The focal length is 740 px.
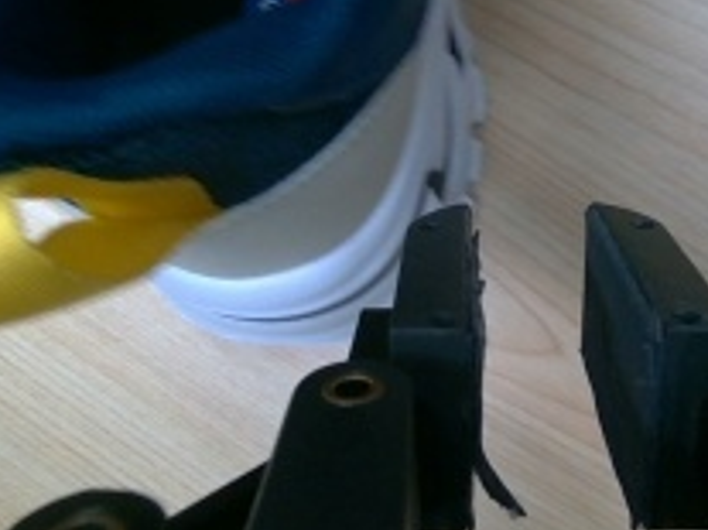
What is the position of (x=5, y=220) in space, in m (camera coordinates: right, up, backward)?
(-0.031, 0.004, -0.071)

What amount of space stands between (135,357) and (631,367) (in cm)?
14.4

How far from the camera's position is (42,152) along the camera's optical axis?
0.266ft

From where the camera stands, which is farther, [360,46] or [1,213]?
[360,46]

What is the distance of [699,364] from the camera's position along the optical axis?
2.79 inches

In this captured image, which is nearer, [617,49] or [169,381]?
[617,49]

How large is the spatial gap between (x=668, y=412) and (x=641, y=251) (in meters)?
0.022

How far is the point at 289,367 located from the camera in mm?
187

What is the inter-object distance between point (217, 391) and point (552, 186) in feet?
0.315

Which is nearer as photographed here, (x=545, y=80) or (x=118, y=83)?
(x=118, y=83)

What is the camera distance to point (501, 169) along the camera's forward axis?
0.565 ft

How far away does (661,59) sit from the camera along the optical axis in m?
0.161

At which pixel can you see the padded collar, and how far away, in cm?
(169, 124), 8.3 cm

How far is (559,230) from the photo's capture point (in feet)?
0.557

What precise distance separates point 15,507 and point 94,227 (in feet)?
0.539

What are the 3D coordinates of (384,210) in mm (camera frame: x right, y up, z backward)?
(6, 9, -127)

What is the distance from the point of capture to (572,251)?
0.556 ft

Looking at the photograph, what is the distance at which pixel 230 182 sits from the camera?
0.083m
